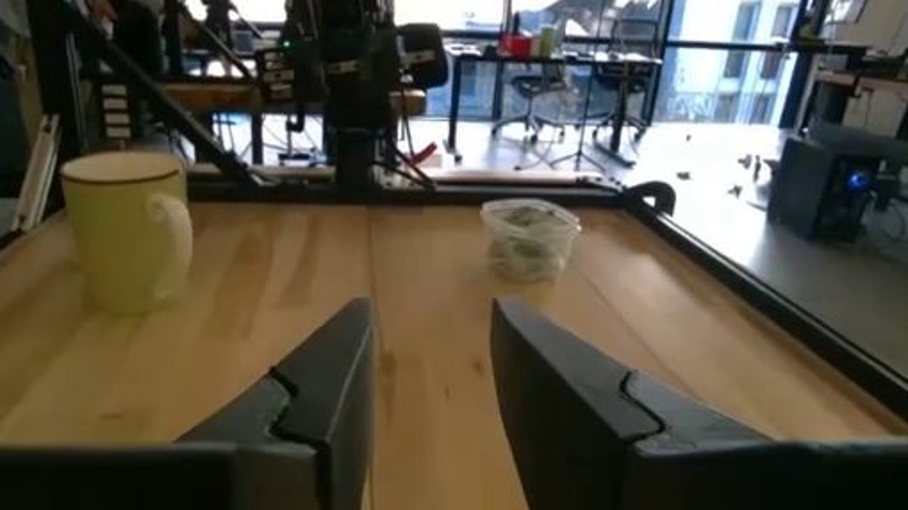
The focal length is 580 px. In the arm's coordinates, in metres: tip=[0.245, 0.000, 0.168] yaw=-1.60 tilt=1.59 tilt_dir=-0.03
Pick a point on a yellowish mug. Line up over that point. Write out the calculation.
Yellowish mug: at (127, 188)
Going straight down, the gripper lands: below the picture
Offset right in the picture ≈ -0.206 m
Offset up in the picture ≈ 0.320 m
Picture right, in the arm's axes = (cos(yaw), sin(yaw)) = (cos(-1.60), sin(-1.60)) = (-0.029, -1.000)
Picture up, in the arm's axes = (-sin(yaw), cos(yaw)) = (1.000, -0.029)
Move = offset right × picture right + offset up × picture up = -0.206 × (-0.029, -1.000) + 0.320 × (1.000, -0.029) = (0.326, 0.197) m
New position = tip + move = (0.245, 0.000) + (0.326, 0.197) = (0.571, 0.197) m
Length of the move = √(0.326² + 0.197²) = 0.381 m
Lined up already (within 0.02 m)? 0.381 ≥ 0.02, so no
